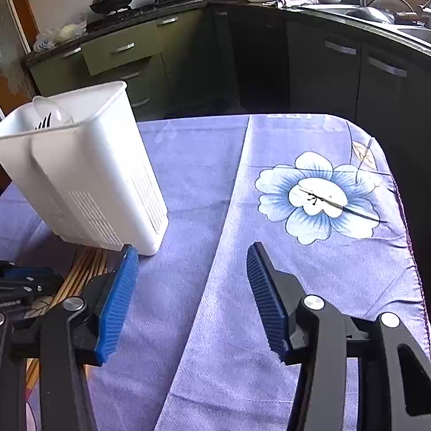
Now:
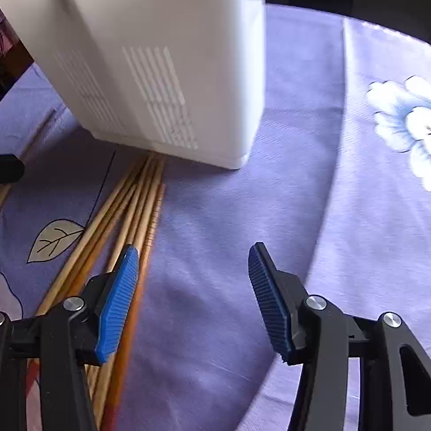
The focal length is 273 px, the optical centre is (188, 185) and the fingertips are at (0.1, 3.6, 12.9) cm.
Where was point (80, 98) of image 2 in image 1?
[50, 215]
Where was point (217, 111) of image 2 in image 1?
[124, 223]
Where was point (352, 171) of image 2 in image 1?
[232, 245]
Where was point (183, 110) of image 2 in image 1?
[107, 224]
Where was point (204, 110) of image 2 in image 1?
[117, 223]
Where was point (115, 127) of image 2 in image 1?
[74, 233]
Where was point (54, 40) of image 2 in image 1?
[31, 183]
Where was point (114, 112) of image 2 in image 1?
[71, 225]
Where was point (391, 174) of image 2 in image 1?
[266, 239]
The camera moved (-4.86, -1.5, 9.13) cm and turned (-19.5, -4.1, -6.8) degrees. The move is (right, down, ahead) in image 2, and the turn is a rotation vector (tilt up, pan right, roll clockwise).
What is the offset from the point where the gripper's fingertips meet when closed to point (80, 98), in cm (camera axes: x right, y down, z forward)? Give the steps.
Match in image 1: (50, 215)
Lens distortion: too large to triangulate
Depth: about 15.5 cm
Right of the camera: about -6.8 cm
Down from the camera: about -5.5 cm
Offset = (right, down, depth) - fingertips = (-6.8, -5.5, 15.5) - (0.1, 3.6, 12.9) = (-6.9, -9.1, 2.6) cm
Between the fingers? no
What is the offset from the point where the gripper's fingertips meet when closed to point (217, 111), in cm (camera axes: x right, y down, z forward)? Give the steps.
Match in image 1: (124, 223)
Lens distortion: small
Without the rotation = (124, 223) rotated by (19.5, 4.1, 6.8) degrees = (145, 123)
Disparity in x = 145 - 217 = -72 px
Pixels from centre = 145 - 188 = -43 px
Depth = (focal length * move right - pixels from centre * move ahead) / disparity = (273 * (-4.86) - (-43) * 9.13) / (-72) = (-1326.78 - (-392.59)) / (-72) = -934.19 / (-72) = 13.0 cm
Right of the camera = (x - centre x) * depth / focal length = (217 - 188) * 13.0 / 273 = 1.4 cm
Down from the camera = (y - centre y) * depth / focal length = (111 - 185) * 13.0 / 273 = -3.5 cm
Offset = (right, down, depth) - fingertips = (1.4, -3.5, 13.0) - (0.1, 3.6, 12.9) = (1.3, -7.1, 0.1) cm
Between the fingers? no
